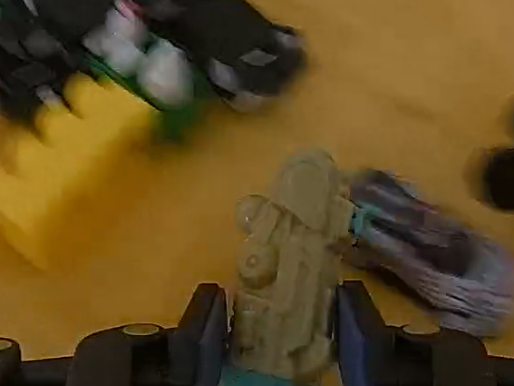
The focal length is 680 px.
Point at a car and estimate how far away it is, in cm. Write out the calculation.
Location: (462, 273)
Edges: (403, 288), (450, 217)
Size in the image = √((450 − 403)² + (288 − 217)²) = 85 px
Physical size ≈ 2.5 cm
Depth = focal length × physical size / size in the image = 680 × 2.5 / 85 = 20.0 cm
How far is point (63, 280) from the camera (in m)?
0.164
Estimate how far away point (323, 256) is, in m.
0.145
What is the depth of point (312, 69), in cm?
22.4
